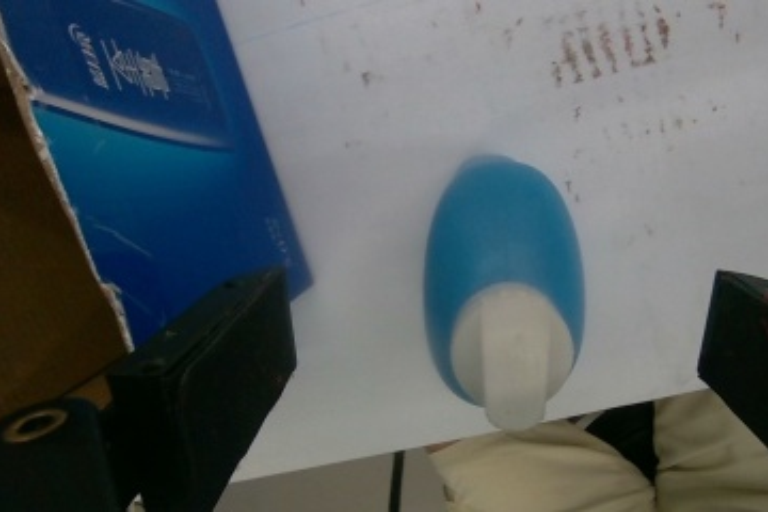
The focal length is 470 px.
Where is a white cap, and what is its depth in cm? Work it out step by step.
Pixel: (513, 344)
Endpoints: (468, 391), (558, 315)
Span in pixels = sqrt((558 - 468)**2 + (391 - 315)**2) = 118 px
Physical span ~ 3.2 cm
Depth = focal length * physical span / span in pixels = 470 * 3.2 / 118 = 12.7 cm
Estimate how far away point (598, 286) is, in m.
0.327
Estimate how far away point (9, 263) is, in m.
0.211
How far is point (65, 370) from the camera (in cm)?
22.0
